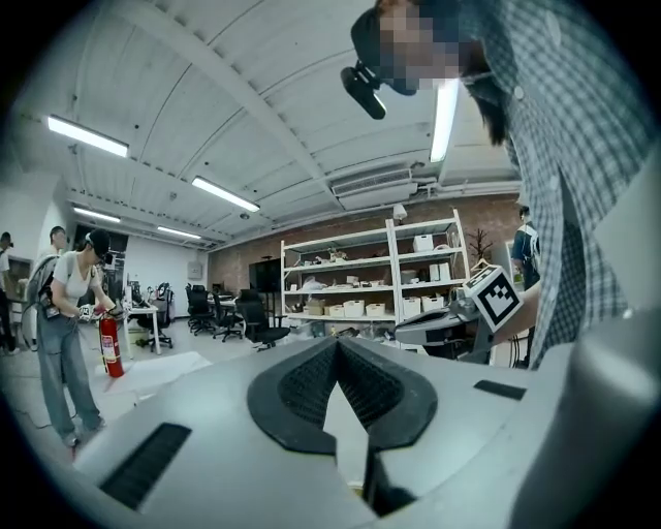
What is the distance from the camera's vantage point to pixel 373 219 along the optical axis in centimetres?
288.0

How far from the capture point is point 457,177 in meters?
2.21

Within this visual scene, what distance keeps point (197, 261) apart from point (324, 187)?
4.88m

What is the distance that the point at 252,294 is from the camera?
236.1 cm

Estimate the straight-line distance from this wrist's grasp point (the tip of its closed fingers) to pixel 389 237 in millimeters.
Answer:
2216

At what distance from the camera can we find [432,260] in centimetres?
238.9

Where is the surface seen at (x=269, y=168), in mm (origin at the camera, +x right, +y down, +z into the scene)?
(-1001, -1441, 2057)

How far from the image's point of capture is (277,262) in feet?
10.07

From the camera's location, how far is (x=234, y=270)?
13.719 ft

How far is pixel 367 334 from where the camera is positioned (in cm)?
231.5

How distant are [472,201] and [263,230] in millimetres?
4737

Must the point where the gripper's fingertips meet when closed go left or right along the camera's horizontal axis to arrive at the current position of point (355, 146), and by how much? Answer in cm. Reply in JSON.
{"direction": "right", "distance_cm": 27.1}

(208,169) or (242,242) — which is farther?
(242,242)

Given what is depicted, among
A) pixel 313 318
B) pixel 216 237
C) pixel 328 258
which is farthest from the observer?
pixel 216 237

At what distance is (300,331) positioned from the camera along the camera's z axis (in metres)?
2.46

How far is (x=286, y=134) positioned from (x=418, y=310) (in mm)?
2706

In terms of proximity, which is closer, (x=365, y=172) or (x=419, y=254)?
(x=419, y=254)

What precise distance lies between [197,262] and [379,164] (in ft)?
18.81

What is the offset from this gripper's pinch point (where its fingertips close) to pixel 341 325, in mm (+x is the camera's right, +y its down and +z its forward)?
(112, 1097, 2626)

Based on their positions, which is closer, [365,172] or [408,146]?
[408,146]

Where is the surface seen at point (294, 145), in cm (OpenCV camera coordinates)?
(-47.7, -141.6, 157.1)

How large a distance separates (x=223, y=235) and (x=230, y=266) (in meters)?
1.01

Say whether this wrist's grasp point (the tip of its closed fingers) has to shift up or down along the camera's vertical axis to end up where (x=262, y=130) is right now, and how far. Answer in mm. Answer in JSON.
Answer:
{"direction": "up", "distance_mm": 1605}

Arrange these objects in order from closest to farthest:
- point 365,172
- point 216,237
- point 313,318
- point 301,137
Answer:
point 301,137
point 365,172
point 313,318
point 216,237

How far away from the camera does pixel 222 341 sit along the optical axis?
2499 mm

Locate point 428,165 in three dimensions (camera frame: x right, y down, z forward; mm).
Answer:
(1487, -1559, 2028)

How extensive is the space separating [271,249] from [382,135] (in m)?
3.31
